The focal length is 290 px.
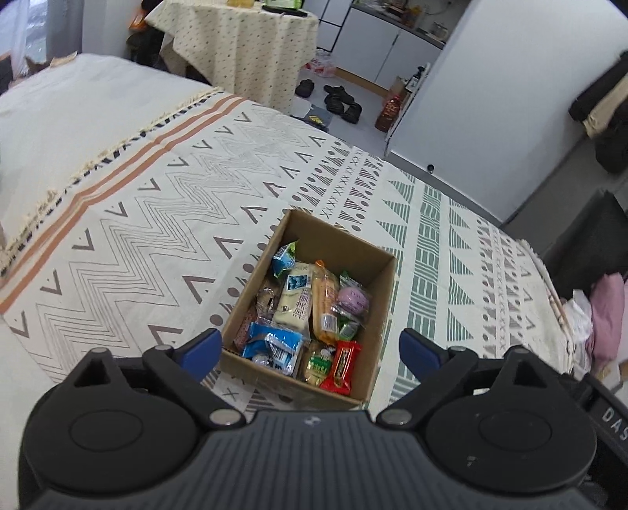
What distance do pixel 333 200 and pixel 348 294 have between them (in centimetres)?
26.7

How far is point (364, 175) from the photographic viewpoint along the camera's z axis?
65.3 cm

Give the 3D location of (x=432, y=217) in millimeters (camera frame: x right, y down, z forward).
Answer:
(286, -103, 643)

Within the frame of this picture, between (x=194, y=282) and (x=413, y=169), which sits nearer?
(x=194, y=282)

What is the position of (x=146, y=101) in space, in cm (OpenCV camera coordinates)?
(-42.3, -41.0, 57.8)

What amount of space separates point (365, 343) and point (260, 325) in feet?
0.399

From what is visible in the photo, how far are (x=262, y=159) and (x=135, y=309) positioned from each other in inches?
15.41

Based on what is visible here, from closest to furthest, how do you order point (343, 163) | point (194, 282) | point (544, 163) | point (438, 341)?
point (194, 282)
point (438, 341)
point (343, 163)
point (544, 163)

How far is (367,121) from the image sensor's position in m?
1.892

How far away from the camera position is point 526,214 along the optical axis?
1.417m

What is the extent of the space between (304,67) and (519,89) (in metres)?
1.837

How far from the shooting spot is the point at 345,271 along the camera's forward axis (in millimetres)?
409

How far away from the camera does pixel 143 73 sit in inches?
25.99

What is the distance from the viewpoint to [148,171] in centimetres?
46.0

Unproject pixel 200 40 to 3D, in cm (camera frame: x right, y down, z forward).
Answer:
(-33.1, -65.9, 64.1)

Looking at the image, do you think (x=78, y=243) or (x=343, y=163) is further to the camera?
(x=343, y=163)

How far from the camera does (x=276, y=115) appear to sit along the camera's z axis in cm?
69.7

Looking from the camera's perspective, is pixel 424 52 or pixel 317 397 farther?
pixel 424 52

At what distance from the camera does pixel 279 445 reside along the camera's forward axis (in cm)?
5.1

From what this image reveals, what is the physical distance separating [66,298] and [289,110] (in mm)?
938

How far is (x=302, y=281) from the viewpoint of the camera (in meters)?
0.374

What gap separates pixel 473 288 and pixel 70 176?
0.827 metres

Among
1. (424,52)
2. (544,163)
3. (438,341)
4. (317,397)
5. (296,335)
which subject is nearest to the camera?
(317,397)
